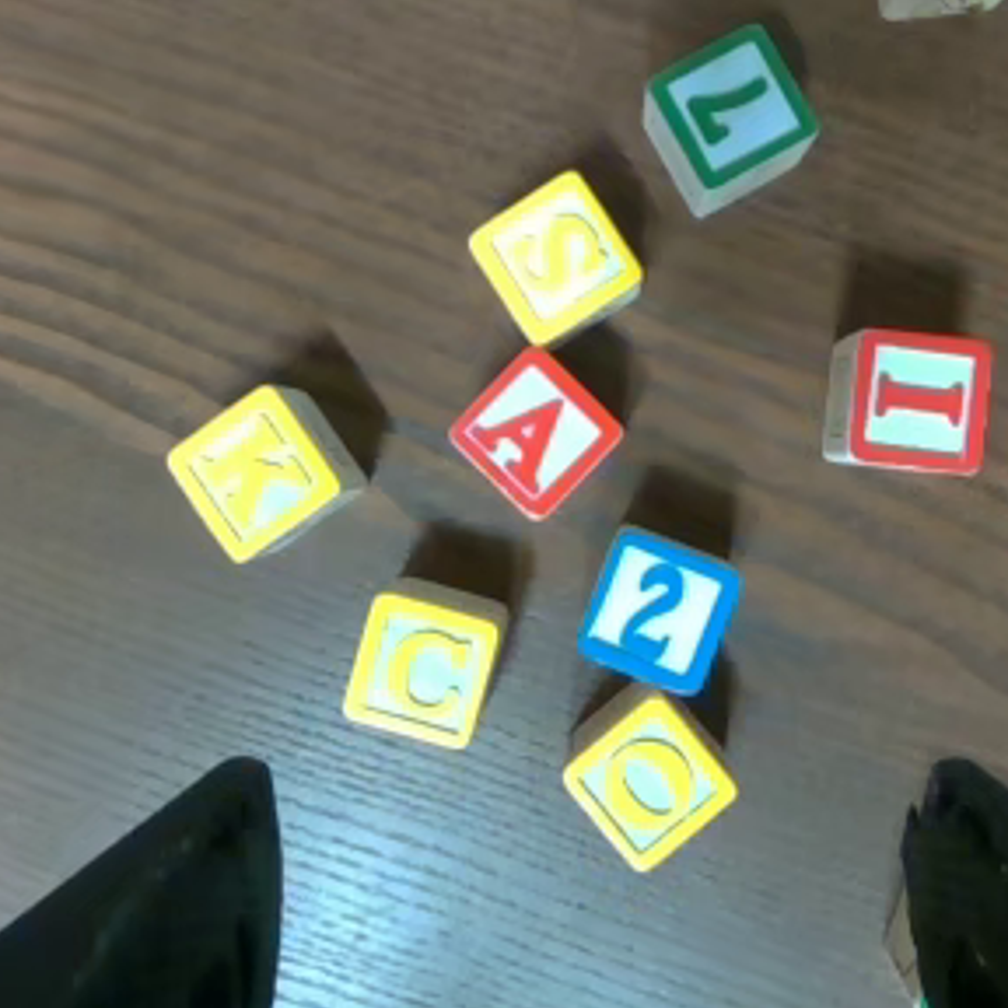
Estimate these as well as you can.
**If a detector's box for the block at x=729, y=120 landed squarely on the yellow cube at x=551, y=250, is the box displaced to the left or right of where it belongs?**
left

**Approaching the block at x=729, y=120 to sweep it over to the yellow cube at x=551, y=250: come at it from the left or right, in camera terms?**
right

